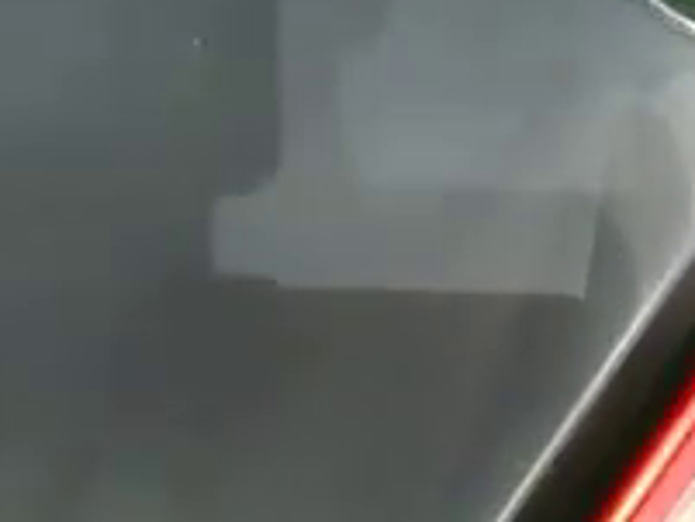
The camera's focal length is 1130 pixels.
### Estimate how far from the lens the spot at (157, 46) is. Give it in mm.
161 millimetres

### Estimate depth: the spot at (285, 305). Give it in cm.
16 centimetres

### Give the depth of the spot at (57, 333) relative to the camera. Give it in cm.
16 centimetres

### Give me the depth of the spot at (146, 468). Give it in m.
0.16 metres

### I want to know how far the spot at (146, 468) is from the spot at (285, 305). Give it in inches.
1 inch

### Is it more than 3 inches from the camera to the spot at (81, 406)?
yes

